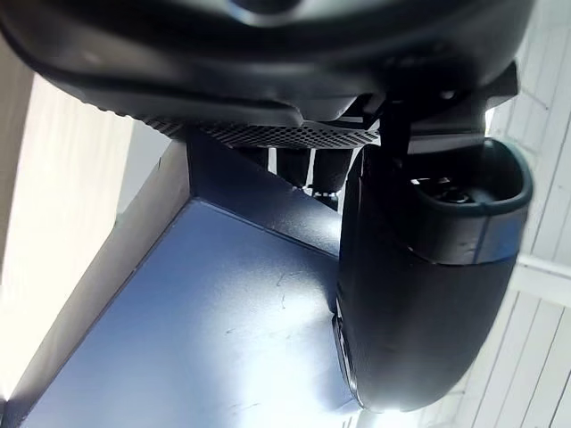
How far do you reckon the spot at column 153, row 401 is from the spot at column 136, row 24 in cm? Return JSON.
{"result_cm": 11.8}
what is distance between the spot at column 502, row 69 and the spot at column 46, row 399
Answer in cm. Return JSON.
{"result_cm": 14.8}
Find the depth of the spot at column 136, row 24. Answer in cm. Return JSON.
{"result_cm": 3.8}
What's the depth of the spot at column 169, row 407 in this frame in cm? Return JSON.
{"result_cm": 10.6}
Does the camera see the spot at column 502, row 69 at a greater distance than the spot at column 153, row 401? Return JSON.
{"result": false}
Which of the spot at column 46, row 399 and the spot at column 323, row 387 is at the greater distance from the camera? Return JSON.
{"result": "spot at column 323, row 387"}
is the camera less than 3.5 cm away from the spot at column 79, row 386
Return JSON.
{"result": false}
